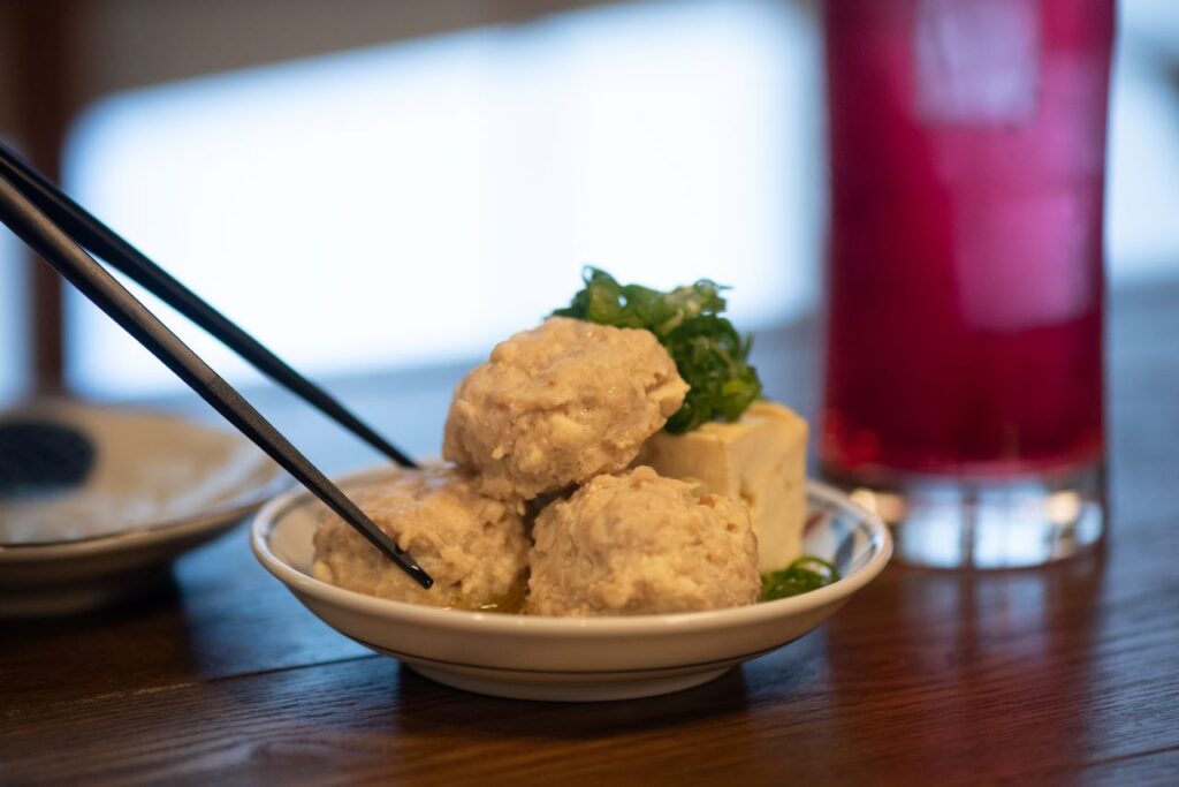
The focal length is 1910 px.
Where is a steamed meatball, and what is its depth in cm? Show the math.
Location: (560, 407)
Edge pixels: (442, 452), (674, 362)
Size in pixels = √((674 − 442)² + (452 − 362)²) = 249 px
True size ≈ 5.0 cm
Depth = focal length × true size ÷ size in pixels = 1910 × 5.0 ÷ 249 = 38.4 cm
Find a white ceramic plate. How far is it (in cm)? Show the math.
Location: (571, 641)
Edge pixels: (268, 570), (887, 560)
Size in pixels = √((887 − 268)² + (570 − 560)²) = 619 px
True size ≈ 11.8 cm
Depth = focal length × true size ÷ size in pixels = 1910 × 11.8 ÷ 619 = 36.4 cm
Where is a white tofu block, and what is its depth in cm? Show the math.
Location: (746, 473)
Edge pixels: (658, 432), (805, 517)
Size in pixels = √((805 − 658)² + (517 − 432)²) = 170 px
True size ≈ 3.8 cm
Depth = focal length × true size ÷ size in pixels = 1910 × 3.8 ÷ 170 = 42.7 cm
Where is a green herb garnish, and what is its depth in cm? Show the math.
Location: (683, 341)
Edge pixels: (586, 267), (755, 398)
Size in pixels = √((755 − 586)² + (398 − 267)²) = 214 px
True size ≈ 4.7 cm
Depth = focal length × true size ÷ size in pixels = 1910 × 4.7 ÷ 214 = 41.9 cm
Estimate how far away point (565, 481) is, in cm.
38.4
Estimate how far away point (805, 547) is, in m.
0.45
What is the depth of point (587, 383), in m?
0.38
